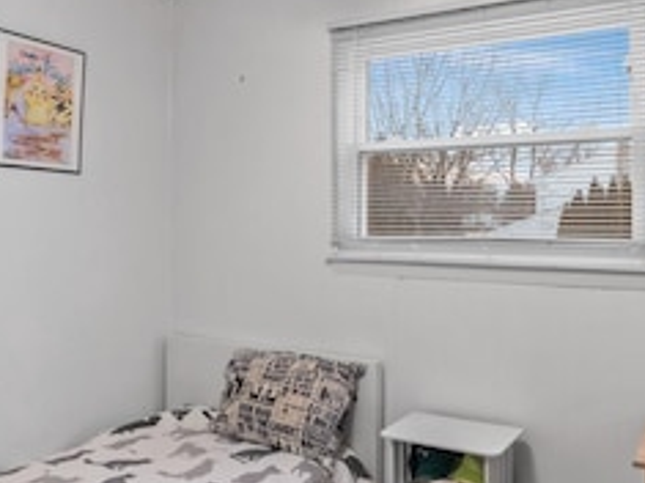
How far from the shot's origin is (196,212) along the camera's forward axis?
3345 millimetres

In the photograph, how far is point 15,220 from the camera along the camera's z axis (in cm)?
275

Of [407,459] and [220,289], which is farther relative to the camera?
[220,289]

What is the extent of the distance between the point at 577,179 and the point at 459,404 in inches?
36.5

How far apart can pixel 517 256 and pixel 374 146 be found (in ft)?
2.38

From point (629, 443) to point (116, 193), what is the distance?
88.7 inches

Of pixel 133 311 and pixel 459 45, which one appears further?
pixel 133 311

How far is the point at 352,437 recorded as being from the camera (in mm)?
2872

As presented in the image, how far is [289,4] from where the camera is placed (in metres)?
3.03

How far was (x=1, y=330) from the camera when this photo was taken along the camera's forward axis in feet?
8.88

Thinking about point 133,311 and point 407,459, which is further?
point 133,311

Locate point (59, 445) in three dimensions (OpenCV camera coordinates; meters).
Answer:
(-1.05, 0.81, 2.94)

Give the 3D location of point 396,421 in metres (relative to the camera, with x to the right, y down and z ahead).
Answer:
(0.29, 0.68, 2.78)

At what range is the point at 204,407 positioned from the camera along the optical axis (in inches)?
126

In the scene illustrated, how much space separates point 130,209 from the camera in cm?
323

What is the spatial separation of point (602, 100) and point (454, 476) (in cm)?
140

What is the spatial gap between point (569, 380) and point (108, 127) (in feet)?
6.99

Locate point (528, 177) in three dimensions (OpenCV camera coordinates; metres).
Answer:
(0.74, -0.24, 2.54)

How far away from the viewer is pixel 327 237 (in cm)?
294

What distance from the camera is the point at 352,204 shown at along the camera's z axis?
2923 mm

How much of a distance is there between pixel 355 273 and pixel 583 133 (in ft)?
3.37
